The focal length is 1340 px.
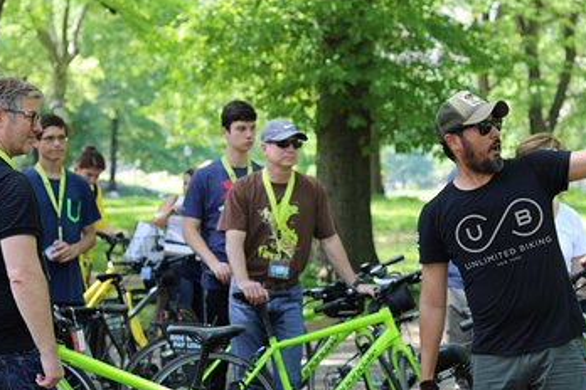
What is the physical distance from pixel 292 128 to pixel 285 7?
914 cm

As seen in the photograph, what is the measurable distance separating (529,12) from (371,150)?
21.4m

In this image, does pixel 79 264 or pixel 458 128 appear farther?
pixel 79 264

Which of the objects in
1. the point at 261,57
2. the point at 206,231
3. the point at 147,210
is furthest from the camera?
the point at 147,210

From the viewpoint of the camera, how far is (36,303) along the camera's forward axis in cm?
486

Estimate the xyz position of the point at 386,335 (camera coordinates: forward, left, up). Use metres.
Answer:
(6.92, -0.48, -0.73)

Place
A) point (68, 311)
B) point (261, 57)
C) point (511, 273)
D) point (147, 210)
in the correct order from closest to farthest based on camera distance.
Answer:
point (511, 273) → point (68, 311) → point (261, 57) → point (147, 210)

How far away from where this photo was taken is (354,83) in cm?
1549

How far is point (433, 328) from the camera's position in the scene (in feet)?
18.0

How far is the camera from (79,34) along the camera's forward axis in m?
47.1

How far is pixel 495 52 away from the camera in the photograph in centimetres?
1721

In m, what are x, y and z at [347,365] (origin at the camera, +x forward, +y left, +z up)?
(7.46, -0.31, -0.96)

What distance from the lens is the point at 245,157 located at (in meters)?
8.32

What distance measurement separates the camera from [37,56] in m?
48.7

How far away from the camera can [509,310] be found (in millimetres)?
5117

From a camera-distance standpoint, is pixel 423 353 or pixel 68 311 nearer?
pixel 423 353

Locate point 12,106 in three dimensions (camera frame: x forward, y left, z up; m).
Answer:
(5.03, 1.04, 0.33)

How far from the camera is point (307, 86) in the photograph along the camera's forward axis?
637 inches

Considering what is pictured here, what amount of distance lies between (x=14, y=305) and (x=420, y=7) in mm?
11781

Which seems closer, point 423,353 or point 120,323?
point 423,353

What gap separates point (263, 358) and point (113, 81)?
55184mm

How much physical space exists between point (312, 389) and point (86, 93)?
4774cm

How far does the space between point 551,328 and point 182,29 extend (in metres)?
15.6
